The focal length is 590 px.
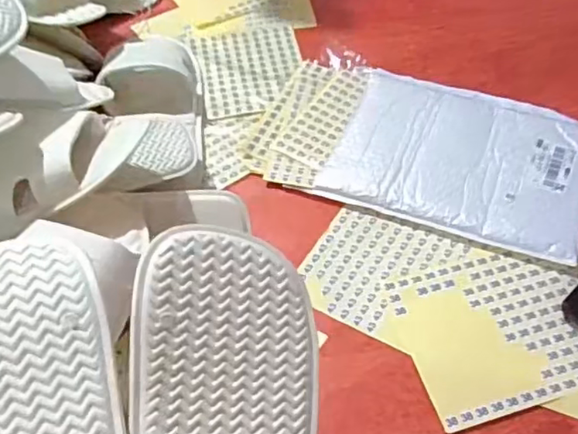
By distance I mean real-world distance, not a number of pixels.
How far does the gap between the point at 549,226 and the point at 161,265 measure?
0.422m

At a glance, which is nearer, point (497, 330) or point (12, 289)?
point (12, 289)

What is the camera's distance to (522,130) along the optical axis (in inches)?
26.21

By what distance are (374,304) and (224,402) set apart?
10.90 inches

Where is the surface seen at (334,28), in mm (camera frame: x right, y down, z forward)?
(63, -245, 811)

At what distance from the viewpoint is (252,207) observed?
2.086 ft

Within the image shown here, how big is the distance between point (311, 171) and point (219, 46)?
263 mm

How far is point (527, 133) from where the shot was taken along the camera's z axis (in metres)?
0.661

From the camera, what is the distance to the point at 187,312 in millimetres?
301

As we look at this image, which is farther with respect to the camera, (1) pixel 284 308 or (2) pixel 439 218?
(2) pixel 439 218

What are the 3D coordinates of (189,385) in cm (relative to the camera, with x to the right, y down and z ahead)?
(-5.0, 8.5, 29.2)

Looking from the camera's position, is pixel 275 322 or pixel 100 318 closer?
pixel 100 318

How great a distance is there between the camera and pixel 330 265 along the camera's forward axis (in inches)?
22.79

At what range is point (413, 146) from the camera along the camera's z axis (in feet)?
2.148

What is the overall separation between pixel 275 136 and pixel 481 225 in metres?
0.252

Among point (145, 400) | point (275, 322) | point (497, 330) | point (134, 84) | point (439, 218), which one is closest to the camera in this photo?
point (145, 400)

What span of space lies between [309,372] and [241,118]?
45.0 cm

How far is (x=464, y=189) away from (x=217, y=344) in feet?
1.289

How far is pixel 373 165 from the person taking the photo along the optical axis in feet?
2.109

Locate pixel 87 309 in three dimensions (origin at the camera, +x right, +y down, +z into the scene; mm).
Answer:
(-97, 46, 288)

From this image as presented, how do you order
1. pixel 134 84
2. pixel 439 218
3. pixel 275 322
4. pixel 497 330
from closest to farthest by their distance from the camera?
pixel 275 322, pixel 497 330, pixel 439 218, pixel 134 84

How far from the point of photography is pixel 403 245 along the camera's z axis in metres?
0.588

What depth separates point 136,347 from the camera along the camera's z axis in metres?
0.287
